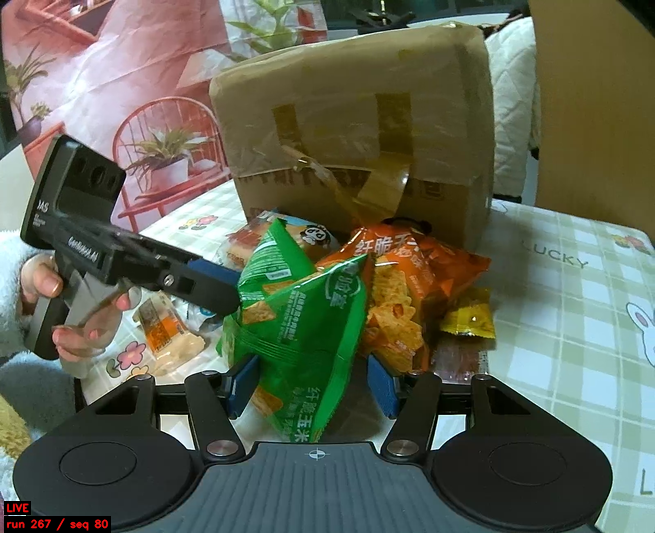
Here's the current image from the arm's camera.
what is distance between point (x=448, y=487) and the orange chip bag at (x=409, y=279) Around 16.7 cm, point to point.
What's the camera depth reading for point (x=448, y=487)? Estimated at 4.4 cm.
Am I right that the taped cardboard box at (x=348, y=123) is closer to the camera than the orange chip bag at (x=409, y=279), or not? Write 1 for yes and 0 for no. 0
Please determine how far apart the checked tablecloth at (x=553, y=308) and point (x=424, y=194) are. Straight line: 16.3 cm.
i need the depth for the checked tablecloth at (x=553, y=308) That's 22.6 cm.
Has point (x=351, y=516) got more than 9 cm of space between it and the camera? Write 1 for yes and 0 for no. 0
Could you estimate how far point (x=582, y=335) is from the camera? It's about 19.4 cm away.
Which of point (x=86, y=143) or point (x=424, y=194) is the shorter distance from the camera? Point (x=424, y=194) is closer.
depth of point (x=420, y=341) About 18.6 cm from the camera.
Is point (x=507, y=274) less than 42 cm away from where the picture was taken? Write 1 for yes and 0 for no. 1
